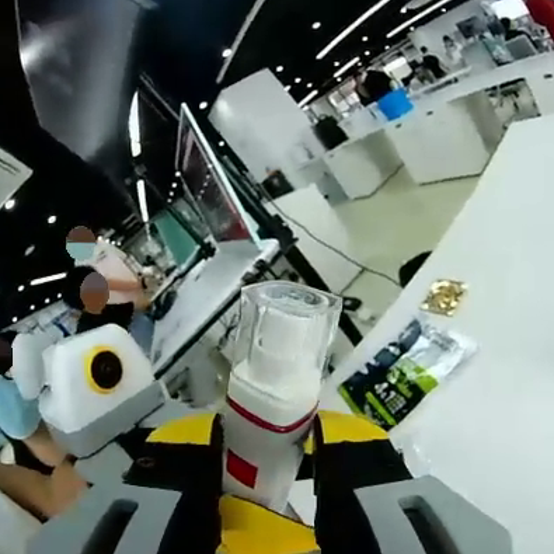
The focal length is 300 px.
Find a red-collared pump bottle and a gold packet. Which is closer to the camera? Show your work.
Red-collared pump bottle: pixel (286, 319), depth ≈ 8.1 cm
Gold packet: pixel (446, 293), depth ≈ 37.0 cm
Compare the depths: 8.1 < 37.0
Answer: red-collared pump bottle
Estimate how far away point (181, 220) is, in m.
1.38
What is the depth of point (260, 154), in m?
4.34
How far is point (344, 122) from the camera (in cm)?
298.1
